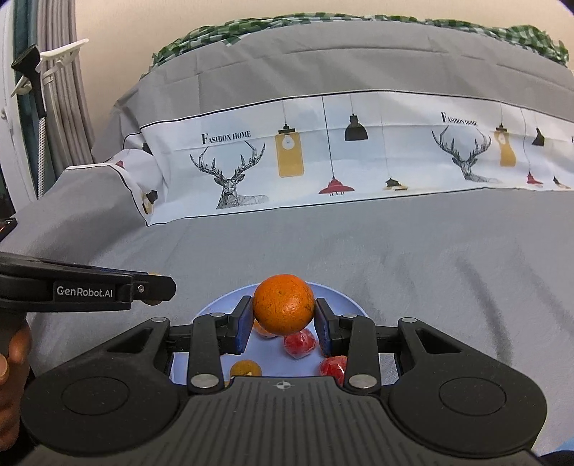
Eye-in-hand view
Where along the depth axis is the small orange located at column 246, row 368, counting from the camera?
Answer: 23 centimetres
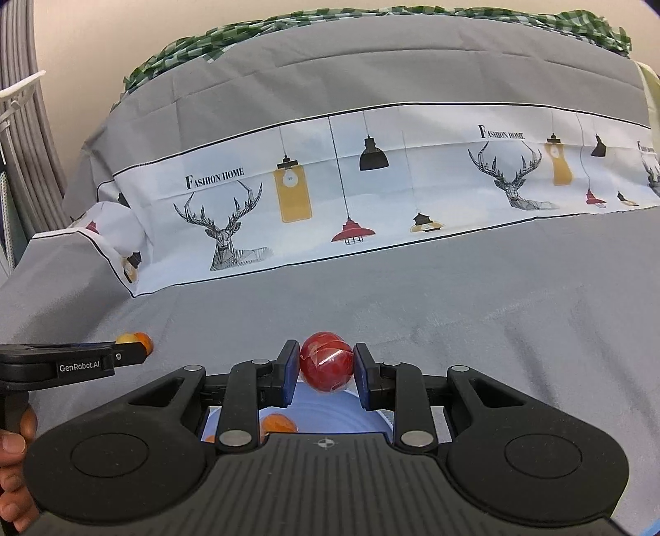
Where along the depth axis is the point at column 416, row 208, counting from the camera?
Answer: 59 centimetres
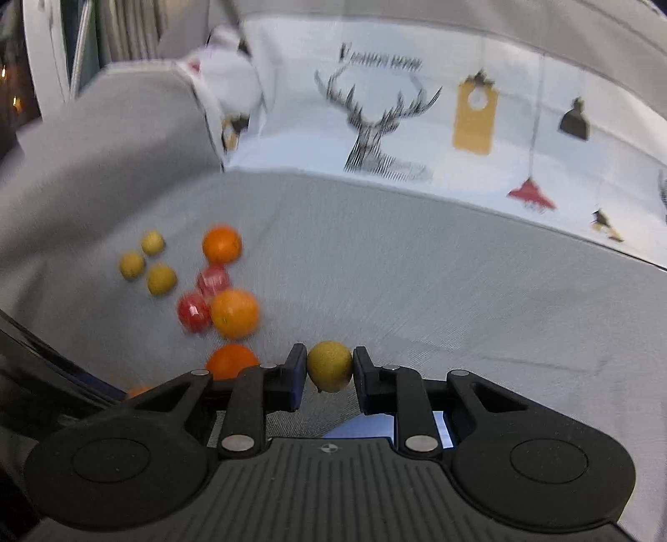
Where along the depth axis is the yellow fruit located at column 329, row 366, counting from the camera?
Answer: 12 centimetres
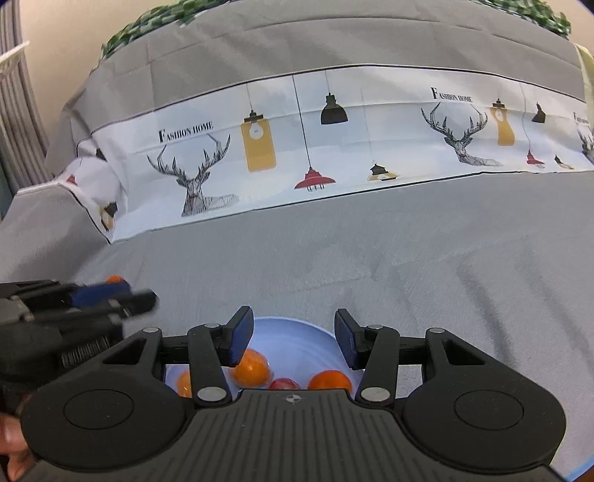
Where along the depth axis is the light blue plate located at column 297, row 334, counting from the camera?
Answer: 27 centimetres
